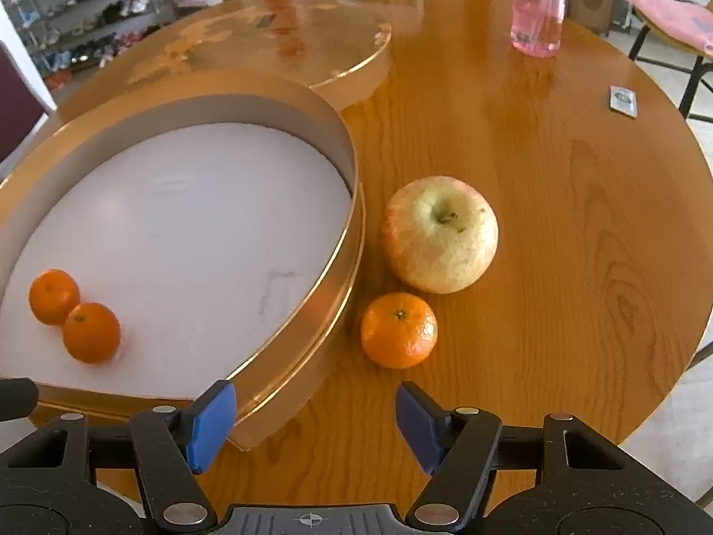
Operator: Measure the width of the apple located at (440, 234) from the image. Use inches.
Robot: Approx. 2.9 inches.
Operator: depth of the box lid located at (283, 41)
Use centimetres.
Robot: Approx. 46.1 centimetres.
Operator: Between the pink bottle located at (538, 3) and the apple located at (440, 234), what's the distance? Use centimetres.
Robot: Approx. 43.5 centimetres.
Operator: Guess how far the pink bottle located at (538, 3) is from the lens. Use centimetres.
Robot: Approx. 40.0 centimetres.
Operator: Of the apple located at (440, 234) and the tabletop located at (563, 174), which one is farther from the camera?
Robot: The tabletop.
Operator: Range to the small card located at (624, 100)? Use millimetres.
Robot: Approx. 391 millimetres.
